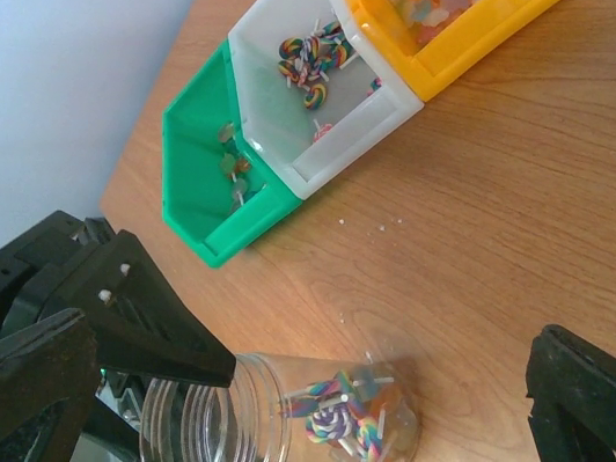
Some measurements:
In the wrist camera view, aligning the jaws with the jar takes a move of 1 cm left and 11 cm down.
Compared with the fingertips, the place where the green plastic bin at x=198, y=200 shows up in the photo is higher.
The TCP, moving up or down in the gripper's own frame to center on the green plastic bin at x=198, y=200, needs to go 13 cm down.
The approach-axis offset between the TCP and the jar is 7 cm.
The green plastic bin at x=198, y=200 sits 36 cm from the gripper's fingertips.
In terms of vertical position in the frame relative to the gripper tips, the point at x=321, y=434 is further down.
